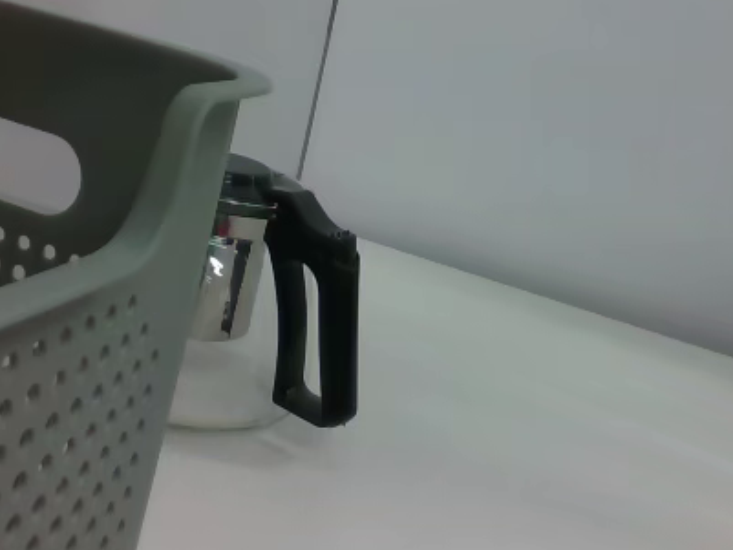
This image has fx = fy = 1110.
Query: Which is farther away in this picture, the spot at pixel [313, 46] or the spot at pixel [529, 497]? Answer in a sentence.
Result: That would be the spot at pixel [313, 46].
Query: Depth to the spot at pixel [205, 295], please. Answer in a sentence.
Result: Its depth is about 52.8 cm.
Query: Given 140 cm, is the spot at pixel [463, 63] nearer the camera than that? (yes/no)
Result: Yes
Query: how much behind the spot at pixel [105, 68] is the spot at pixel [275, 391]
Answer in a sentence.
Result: It's 18.7 cm deeper.
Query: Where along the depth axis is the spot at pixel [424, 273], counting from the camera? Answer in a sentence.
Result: That's 87.6 cm.
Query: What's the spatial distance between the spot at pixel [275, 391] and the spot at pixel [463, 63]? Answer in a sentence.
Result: They're about 43.9 cm apart.
